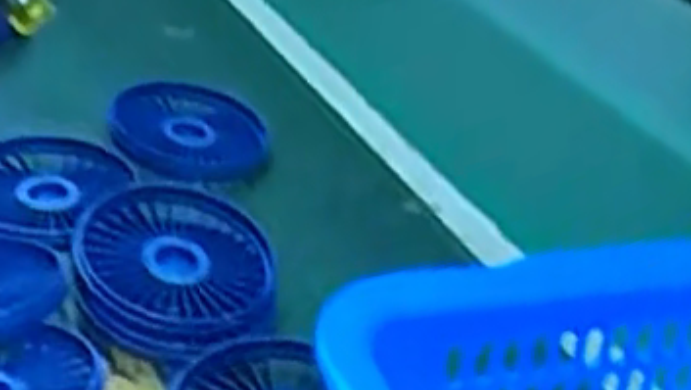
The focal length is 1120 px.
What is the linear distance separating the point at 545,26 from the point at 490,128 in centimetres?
21.4

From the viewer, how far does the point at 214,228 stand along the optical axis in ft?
1.729

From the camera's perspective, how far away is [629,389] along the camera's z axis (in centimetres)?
40.1

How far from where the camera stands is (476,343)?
363mm

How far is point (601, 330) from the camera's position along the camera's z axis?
15.16 inches

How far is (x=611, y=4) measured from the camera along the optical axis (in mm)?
1368

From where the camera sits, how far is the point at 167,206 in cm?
52.3

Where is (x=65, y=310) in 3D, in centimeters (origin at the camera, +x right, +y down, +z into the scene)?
(-11.7, 4.8, 46.7)

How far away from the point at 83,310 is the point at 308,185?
182 mm

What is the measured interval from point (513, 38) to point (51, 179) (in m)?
1.000

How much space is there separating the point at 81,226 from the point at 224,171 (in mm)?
101

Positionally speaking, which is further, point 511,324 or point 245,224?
point 245,224

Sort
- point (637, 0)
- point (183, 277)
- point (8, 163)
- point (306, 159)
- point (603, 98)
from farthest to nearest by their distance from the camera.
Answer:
1. point (603, 98)
2. point (637, 0)
3. point (306, 159)
4. point (8, 163)
5. point (183, 277)

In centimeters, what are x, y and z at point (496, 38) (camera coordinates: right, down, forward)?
(19.7, -20.5, 147.4)

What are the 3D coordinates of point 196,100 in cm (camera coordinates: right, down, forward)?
(-8.5, -5.4, 63.9)

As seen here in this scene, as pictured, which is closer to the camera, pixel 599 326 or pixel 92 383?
pixel 599 326

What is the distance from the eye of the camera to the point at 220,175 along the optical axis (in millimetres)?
583

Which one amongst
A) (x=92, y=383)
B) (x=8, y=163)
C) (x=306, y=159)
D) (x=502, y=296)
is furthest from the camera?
(x=306, y=159)

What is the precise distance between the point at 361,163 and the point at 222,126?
8.7cm

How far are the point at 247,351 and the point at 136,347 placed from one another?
4.6cm

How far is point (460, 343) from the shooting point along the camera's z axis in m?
0.361

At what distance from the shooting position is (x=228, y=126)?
0.637 meters

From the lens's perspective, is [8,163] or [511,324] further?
[8,163]
